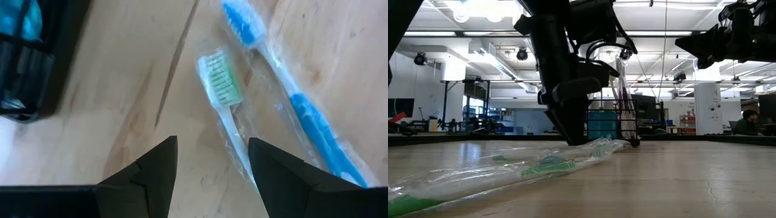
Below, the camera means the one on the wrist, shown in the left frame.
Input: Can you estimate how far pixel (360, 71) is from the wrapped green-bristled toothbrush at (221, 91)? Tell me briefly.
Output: It comes to 8.5 centimeters.
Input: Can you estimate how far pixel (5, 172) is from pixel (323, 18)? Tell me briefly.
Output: It comes to 22.5 centimeters.
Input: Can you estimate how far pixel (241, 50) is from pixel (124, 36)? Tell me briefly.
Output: It comes to 7.3 centimeters.
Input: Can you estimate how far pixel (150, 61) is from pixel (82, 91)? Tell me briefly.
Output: It comes to 4.8 centimeters.
